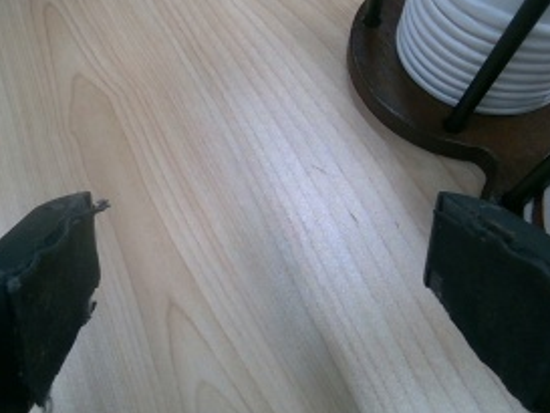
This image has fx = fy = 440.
How far from the camera would you say point <83, 135> is? A rough figure will do.
Answer:
approximately 197 mm
What's the camera depth reading for the holder @ <428, 103>? A rough figure will do.
Answer:
approximately 191 mm
Depth-wise, point <125, 101> or point <65, 365>: which comes first?
Answer:
point <65, 365>
How much distance separates the camera from point <351, 113>? A rough figure will do.
Answer:
approximately 203 mm
Q: distance between point <351, 113> and the holder @ <428, 103>? A rough figure will do.
Answer:
approximately 32 mm
In this image, is point <375, 381> over 230 mm away from the camera? Write 1 for yes and 0 for no.
Answer:
0
how far point <375, 381> from point <403, 258>
A rough figure will do.
Answer:
approximately 47 mm
Would you say point <371, 357> sits under 80 mm away from the camera? Write 1 for yes and 0 for no.
Answer:
0
